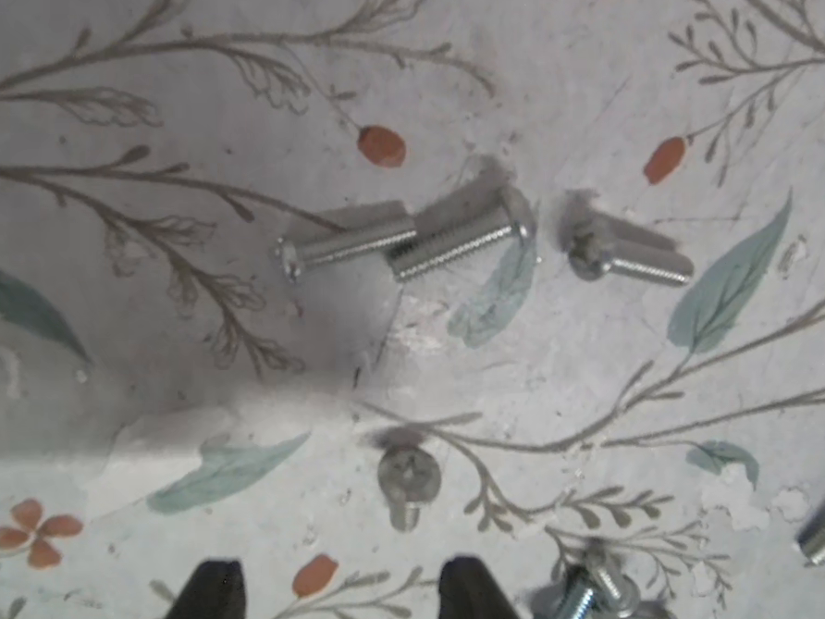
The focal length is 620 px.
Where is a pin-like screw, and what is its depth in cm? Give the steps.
Location: (386, 234)
Opposite edges: (281, 262), (412, 218)
Size in the image = √((412 − 281)² + (262 − 218)²) = 138 px
Real size ≈ 2.2 cm
Depth = focal length × real size / size in the image = 620 × 2.2 / 138 = 9.9 cm
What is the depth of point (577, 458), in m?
0.126
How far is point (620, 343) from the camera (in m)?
0.118
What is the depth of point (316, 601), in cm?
12.8
